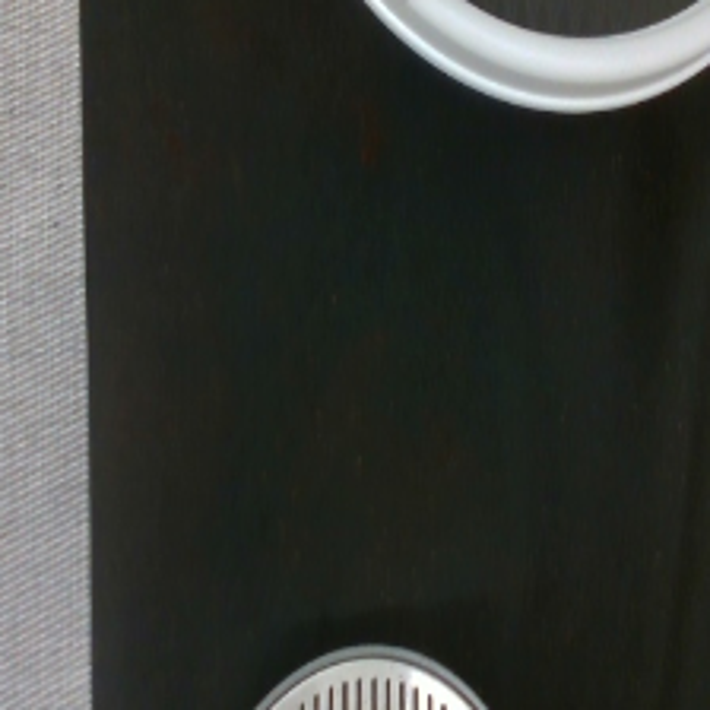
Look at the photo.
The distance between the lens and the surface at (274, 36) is 35 cm.
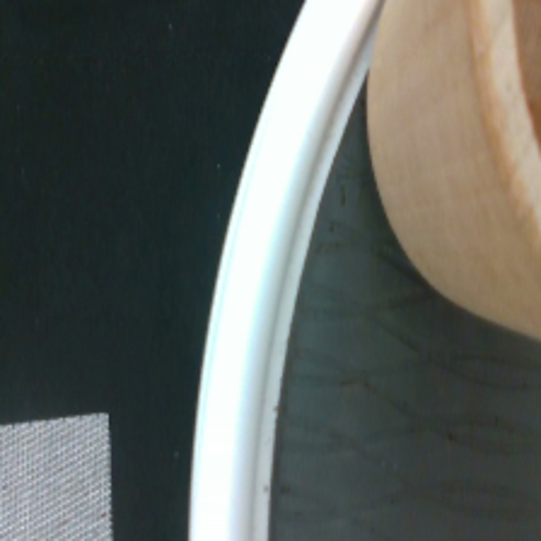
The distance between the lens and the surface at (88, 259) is 31 cm.
